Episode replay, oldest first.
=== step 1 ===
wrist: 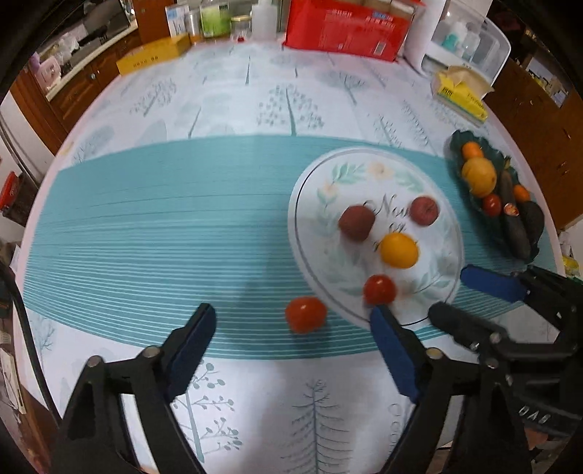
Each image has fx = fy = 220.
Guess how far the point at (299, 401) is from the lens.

Roughly 5.7 inches from the viewpoint.

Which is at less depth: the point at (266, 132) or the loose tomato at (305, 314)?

The loose tomato at (305, 314), I think.

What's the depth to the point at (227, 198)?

Depth: 7.9 inches.

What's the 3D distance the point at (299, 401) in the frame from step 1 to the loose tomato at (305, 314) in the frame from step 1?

I'd say 2.9 inches.

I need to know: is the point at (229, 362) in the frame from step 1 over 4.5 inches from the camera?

yes

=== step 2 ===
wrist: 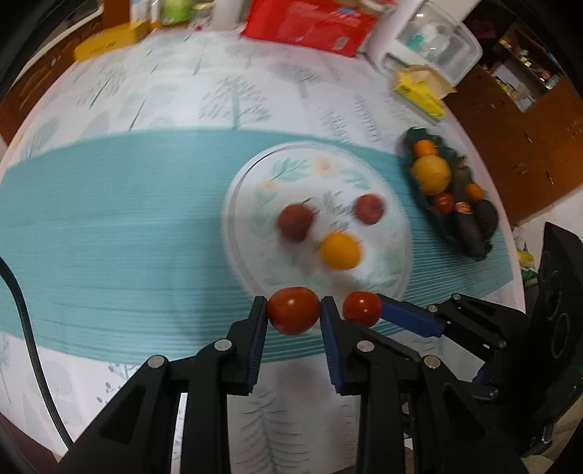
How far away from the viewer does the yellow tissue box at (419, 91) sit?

Roughly 13.1 inches.

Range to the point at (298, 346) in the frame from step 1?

The depth is 6.3 inches.

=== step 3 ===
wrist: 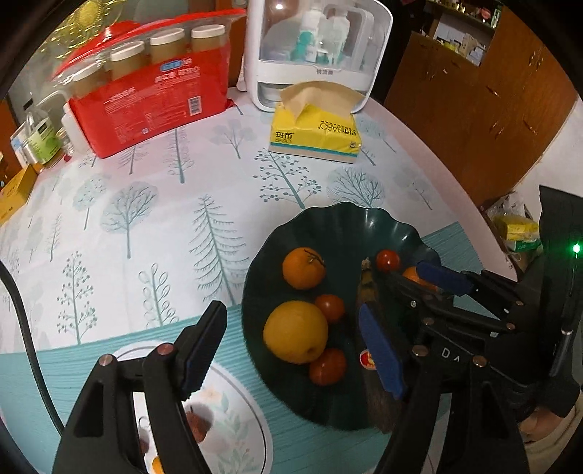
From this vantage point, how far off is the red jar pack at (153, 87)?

I'd estimate 9.2 inches.

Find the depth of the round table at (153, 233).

Around 9.2 inches.

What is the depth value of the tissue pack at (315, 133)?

Depth: 11.3 inches.

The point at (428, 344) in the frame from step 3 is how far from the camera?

The camera is 3.8 inches from the point at (428, 344) in the frame from step 3.

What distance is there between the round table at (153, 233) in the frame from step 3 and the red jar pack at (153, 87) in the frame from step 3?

Best guess: 9.3 inches.

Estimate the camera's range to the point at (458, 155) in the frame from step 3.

The depth is 48.5 inches.

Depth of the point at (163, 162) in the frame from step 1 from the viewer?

Depth: 8.4 inches.

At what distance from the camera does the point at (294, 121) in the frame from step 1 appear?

About 9.7 inches.

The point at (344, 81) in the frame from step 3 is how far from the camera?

About 12.8 inches.

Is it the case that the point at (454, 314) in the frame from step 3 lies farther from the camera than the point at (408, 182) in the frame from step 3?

no

